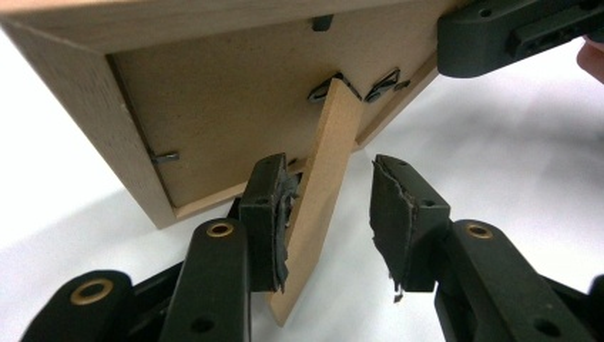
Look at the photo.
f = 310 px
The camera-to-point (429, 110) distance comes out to 217 millimeters.
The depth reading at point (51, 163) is 154 millimeters.
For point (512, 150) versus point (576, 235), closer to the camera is point (576, 235).
